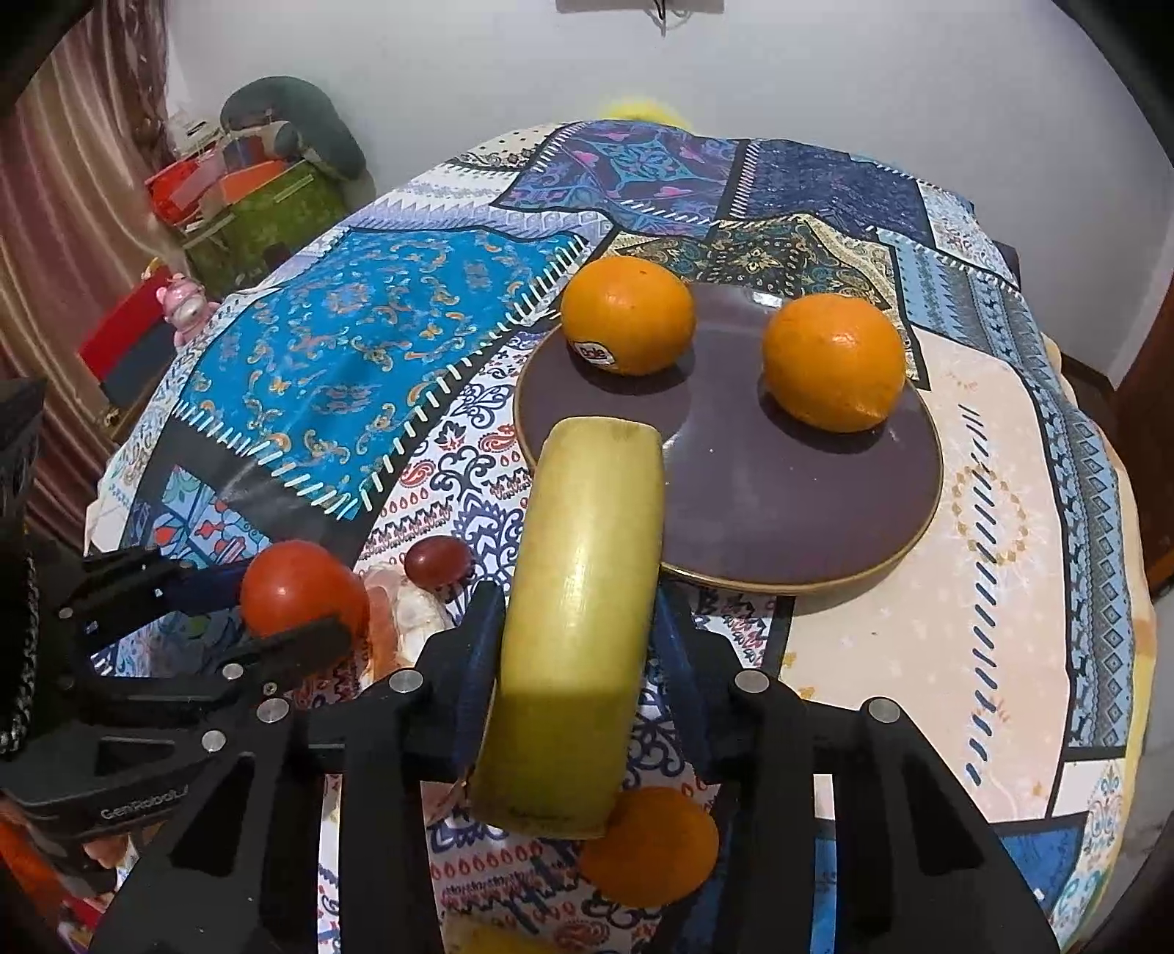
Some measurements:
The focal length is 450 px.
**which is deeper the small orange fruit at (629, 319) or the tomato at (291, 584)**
Ranking the small orange fruit at (629, 319) and the tomato at (291, 584) by depth, the farther comes out as the small orange fruit.

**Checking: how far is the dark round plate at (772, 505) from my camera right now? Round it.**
From the lens, the dark round plate at (772, 505) is about 6 inches away.

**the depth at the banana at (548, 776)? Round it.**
The distance from the camera to the banana at (548, 776) is 3 inches.

